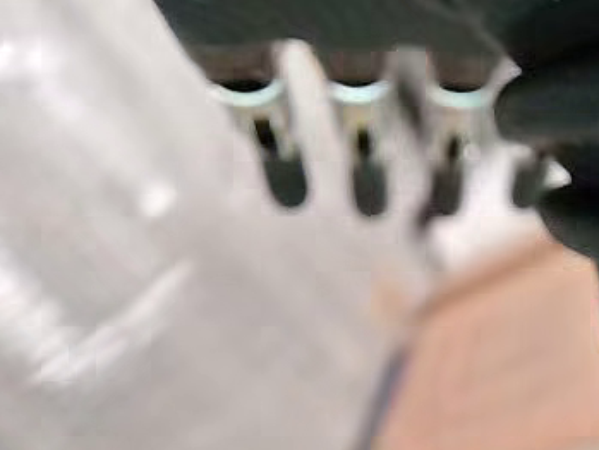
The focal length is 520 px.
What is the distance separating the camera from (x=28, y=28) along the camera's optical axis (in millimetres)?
949

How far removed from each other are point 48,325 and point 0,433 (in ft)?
0.499

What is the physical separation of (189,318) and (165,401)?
154mm

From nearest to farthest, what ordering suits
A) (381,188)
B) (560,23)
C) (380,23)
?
(560,23), (380,23), (381,188)

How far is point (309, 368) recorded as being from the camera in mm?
989

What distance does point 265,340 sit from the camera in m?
0.953

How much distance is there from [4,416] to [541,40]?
68.9cm

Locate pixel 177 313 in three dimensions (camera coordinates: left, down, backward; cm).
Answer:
(19.0, 14.4, -86.5)

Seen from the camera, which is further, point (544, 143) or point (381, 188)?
point (381, 188)

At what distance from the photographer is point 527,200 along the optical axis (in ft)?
0.518

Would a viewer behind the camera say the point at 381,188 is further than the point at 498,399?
No

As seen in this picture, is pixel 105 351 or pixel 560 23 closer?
pixel 560 23

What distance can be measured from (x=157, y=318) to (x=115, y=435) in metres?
0.200

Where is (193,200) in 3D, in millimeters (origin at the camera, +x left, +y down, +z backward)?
(185, -40, -1009)

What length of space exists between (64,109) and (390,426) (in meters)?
0.716

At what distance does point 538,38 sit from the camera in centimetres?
6.7

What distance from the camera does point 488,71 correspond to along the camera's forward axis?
0.117 m

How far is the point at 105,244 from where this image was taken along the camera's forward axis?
84.9 cm

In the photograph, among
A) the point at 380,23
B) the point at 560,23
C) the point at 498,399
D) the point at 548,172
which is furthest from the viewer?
the point at 498,399

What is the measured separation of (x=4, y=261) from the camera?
0.727m

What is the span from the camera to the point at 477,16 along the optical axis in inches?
2.96

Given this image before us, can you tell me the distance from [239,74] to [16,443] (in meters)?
0.619

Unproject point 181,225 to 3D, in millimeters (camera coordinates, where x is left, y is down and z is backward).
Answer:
(199, 6, -968)
